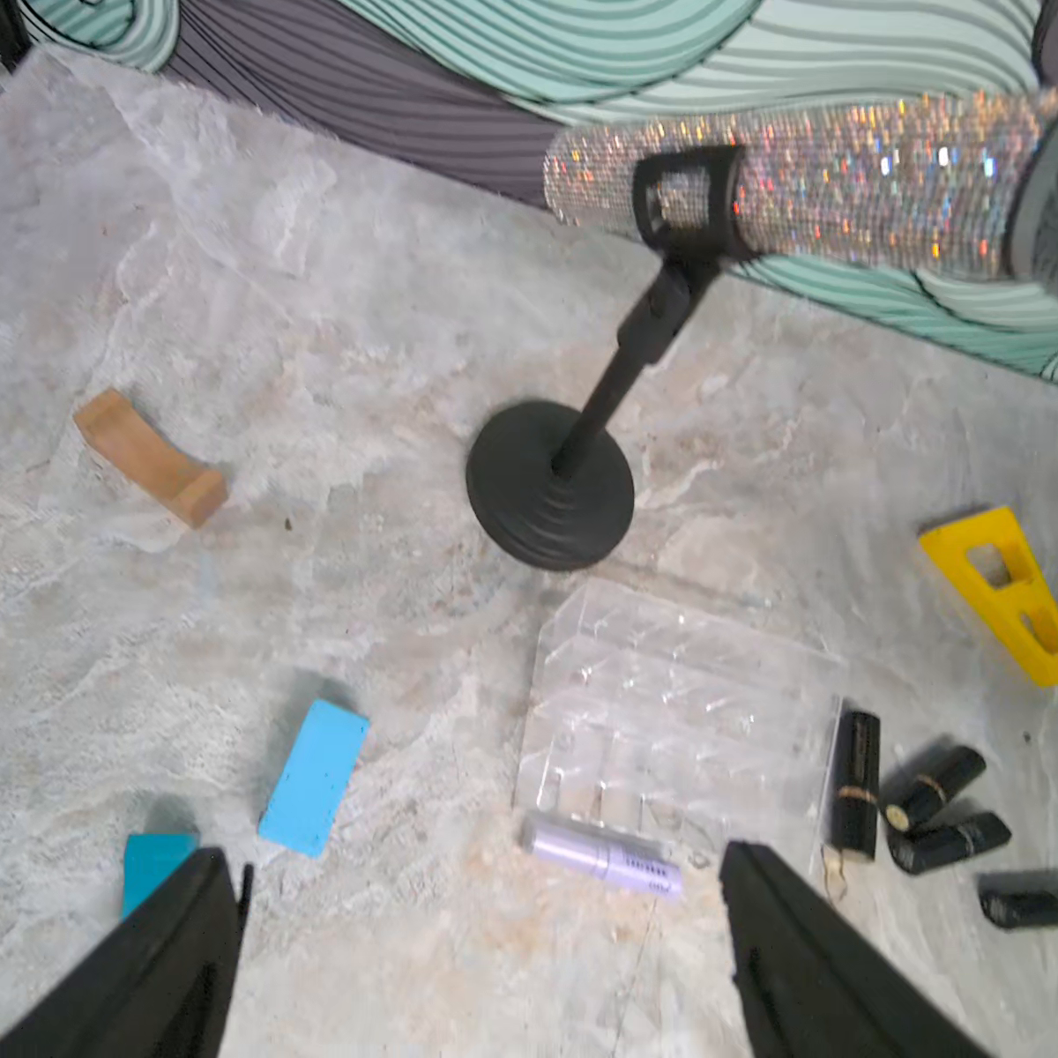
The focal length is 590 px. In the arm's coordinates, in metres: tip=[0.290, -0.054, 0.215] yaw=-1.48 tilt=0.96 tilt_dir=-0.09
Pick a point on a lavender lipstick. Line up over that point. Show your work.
Lavender lipstick: pixel (608, 857)
Spot straight below the gripper: (368, 866)
Gap right in the picture ≈ 0.117 m
Gap up in the picture ≈ 0.003 m
Picture right, in the arm's axes = (cos(yaw), sin(yaw)) = (cos(-1.48), sin(-1.48)) = (0.091, -0.996)
Picture up, in the arm's axes = (-sin(yaw), cos(yaw)) = (0.996, 0.091)
Move = gap right · picture right + gap up · picture up = 0.117 · (0.091, -0.996) + 0.003 · (0.996, 0.091) = (0.014, -0.116) m
New position = tip + move = (0.290, -0.054) + (0.014, -0.116) = (0.304, -0.170) m
Length of the move = √(0.014² + (-0.116)²) = 0.117 m
Lined up before moving (within 0.02 m)? 0.117 ≥ 0.02, so no
